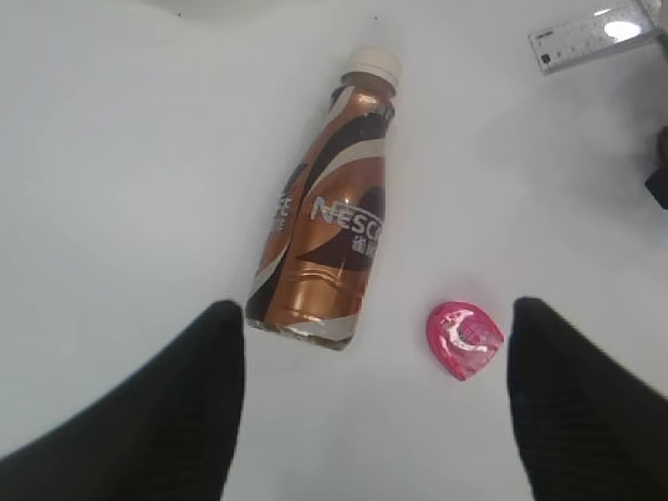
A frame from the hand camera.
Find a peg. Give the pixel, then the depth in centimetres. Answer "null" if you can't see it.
null
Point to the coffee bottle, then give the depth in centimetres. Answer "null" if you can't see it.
(330, 234), 30 centimeters
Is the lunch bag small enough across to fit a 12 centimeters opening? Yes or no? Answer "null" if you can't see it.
null
